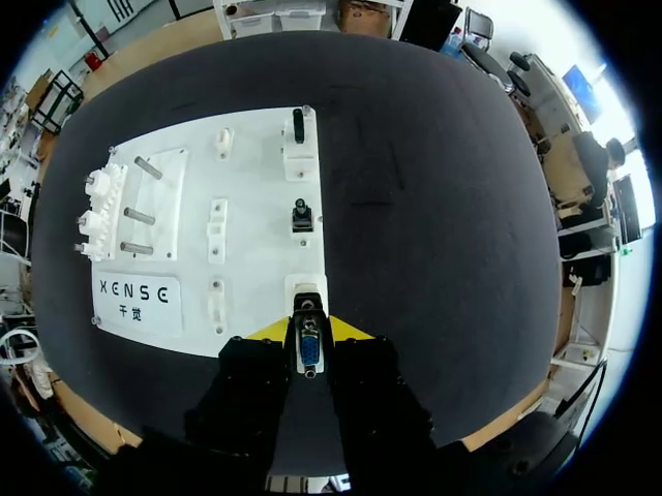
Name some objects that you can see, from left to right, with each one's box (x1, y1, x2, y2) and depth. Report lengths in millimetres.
1. white assembly board: [91, 107, 328, 357]; 179 mm
2. metal peg: [120, 242, 154, 255]; 138 mm
3. metal peg: [123, 208, 155, 225]; 156 mm
4. metal peg: [134, 156, 162, 180]; 151 mm
5. white plastic holder: [207, 198, 228, 264]; 179 mm
6. white plastic holder: [208, 278, 228, 336]; 173 mm
7. white plastic holder: [216, 128, 234, 161]; 182 mm
8. white plastic holder: [282, 105, 320, 182]; 177 mm

